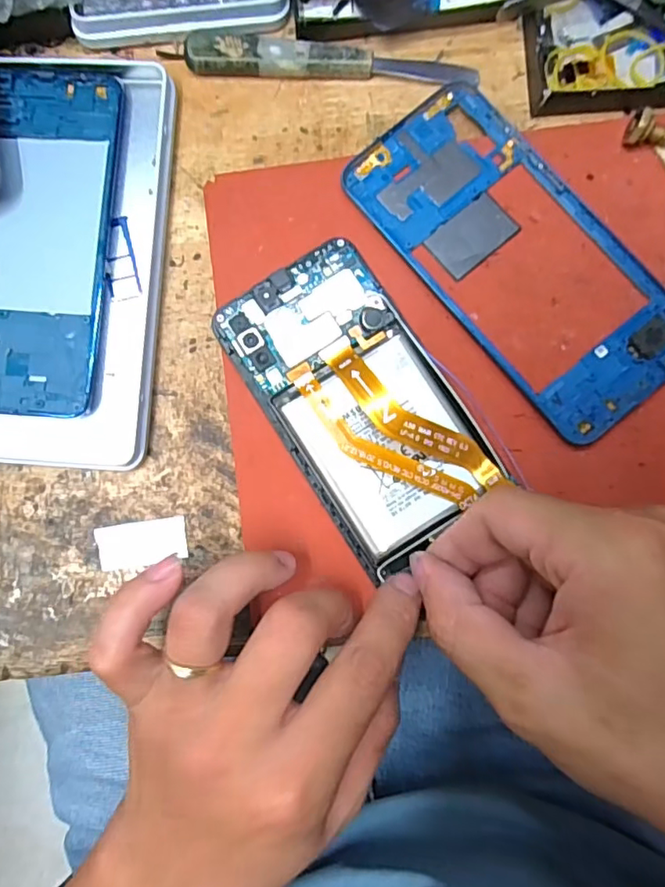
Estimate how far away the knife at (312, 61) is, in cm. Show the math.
Opposite edges: (182, 55), (474, 69)
True span parallel to the image plane: about 13.2 cm
Span in pixels = sqrt((474 - 182)^2 + (69 - 55)^2) = 292 px
Focal length: about 570 px
Depth = focal length * true span / span in pixels = 570 * 13.2 / 292 = 25.8 cm
